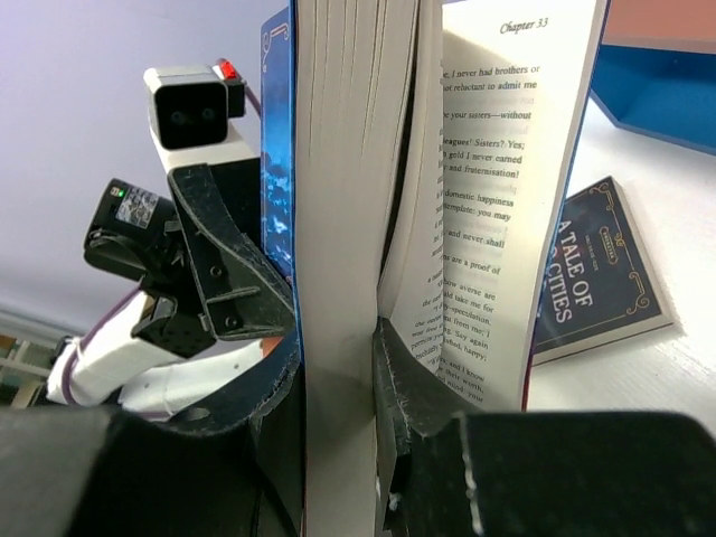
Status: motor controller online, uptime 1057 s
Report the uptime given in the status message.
The uptime is 1057 s.

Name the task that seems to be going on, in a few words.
Robot arms handling a book

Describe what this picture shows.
A gripper holds a thick, partly open book upright while another robot arm reaches in from the left, with a copy of A Tale of Two Cities lying on a white surface behind it.

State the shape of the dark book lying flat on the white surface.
The dark book is rectangular.

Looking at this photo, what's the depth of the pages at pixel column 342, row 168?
About 0.100m.

